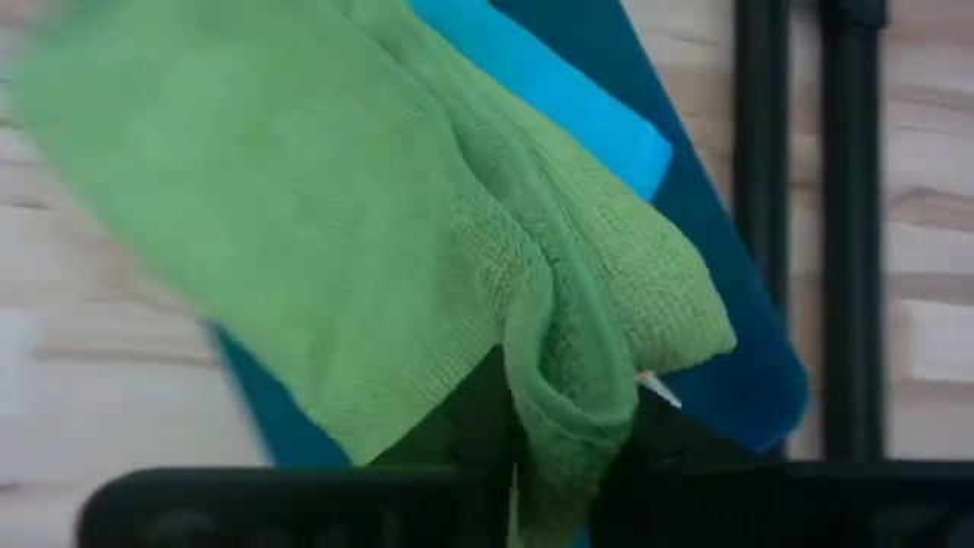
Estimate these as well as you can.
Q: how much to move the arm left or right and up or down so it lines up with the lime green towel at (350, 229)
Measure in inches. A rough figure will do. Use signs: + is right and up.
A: (-2, 0)
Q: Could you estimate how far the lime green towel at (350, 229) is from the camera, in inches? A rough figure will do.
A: 7
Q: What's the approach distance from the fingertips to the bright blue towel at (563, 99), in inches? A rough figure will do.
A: 4
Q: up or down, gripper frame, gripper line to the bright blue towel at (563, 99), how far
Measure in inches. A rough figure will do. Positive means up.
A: 2
